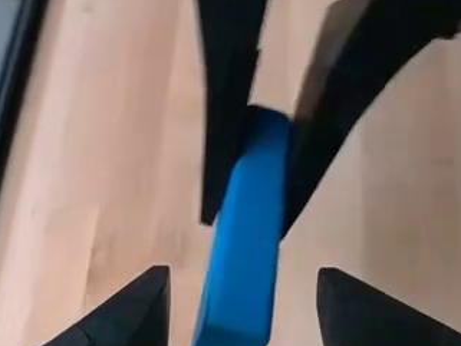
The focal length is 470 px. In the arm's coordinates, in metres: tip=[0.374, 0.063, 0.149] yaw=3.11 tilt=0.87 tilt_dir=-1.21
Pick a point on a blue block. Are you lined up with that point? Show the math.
Blue block: at (237, 299)
Where the gripper would land if lowered straight down: (248, 293)
Error right in the picture ≈ 0.002 m
Error up in the picture ≈ -0.005 m
Picture right, in the arm's axes = (cos(yaw), sin(yaw)) = (cos(3.11), sin(3.11)) = (-1.000, 0.032)
Picture up, in the arm's axes = (-sin(yaw), cos(yaw)) = (-0.032, -1.000)
Move = error right * picture right + error up * picture up = 0.002 * (-1.000, 0.032) + (-0.005) * (-0.032, -1.000) = (-0.002, 0.005) m
Target = tip + move = (0.374, 0.063) + (-0.002, 0.005) = (0.372, 0.068) m
Length of the move = sqrt((-0.002)^2 + 0.005^2) = 0.005 m
Lined up (within 0.02 m)? 0.005 < 0.02, so yes
